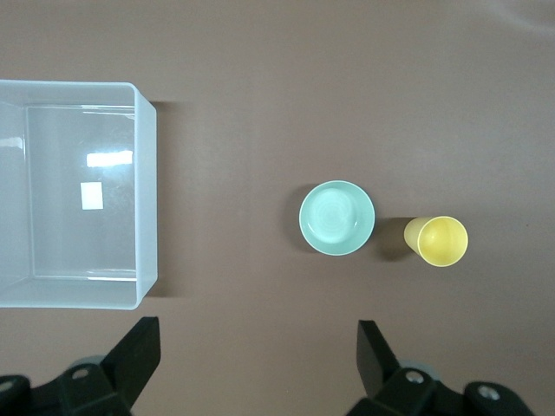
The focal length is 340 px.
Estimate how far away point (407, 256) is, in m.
0.586
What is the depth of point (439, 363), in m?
0.600
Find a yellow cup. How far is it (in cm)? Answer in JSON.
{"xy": [440, 241], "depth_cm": 52.3}
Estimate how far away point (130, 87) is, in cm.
44.4
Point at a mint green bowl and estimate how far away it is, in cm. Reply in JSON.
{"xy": [337, 217], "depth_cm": 57.8}
